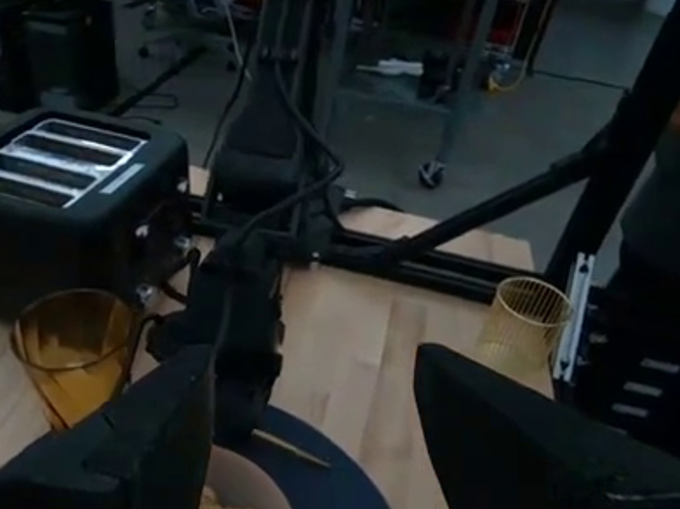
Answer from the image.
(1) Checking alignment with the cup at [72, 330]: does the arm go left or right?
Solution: Left
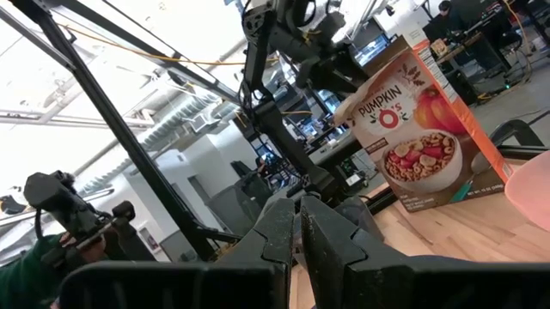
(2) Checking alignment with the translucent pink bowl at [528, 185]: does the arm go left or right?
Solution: Right
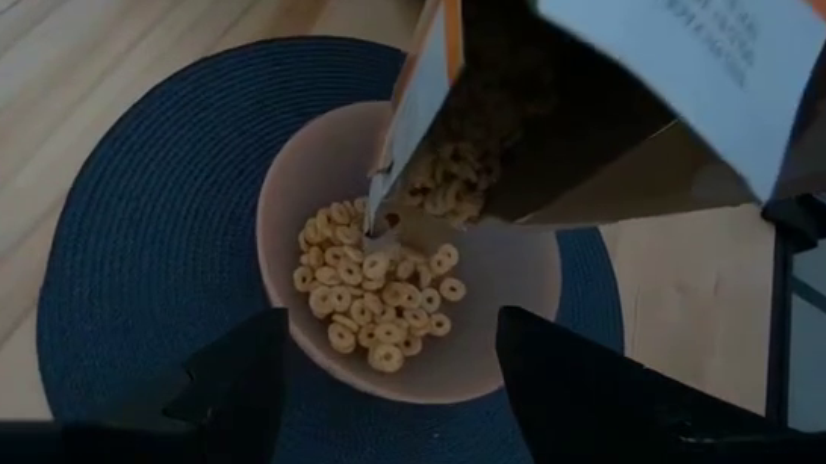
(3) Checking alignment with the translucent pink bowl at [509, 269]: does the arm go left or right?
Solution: Right
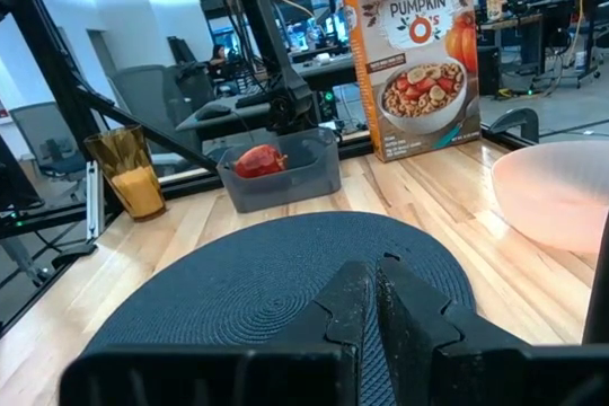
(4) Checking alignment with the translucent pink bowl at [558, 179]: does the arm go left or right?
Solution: Right
